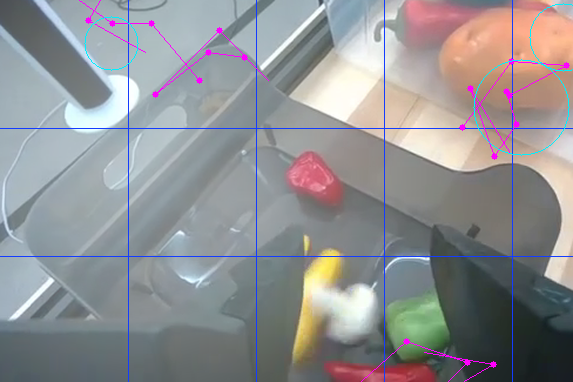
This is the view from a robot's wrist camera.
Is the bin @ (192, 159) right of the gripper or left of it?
Left, no doubt.

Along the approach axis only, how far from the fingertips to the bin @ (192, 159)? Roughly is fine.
About 13 centimeters, forward only.

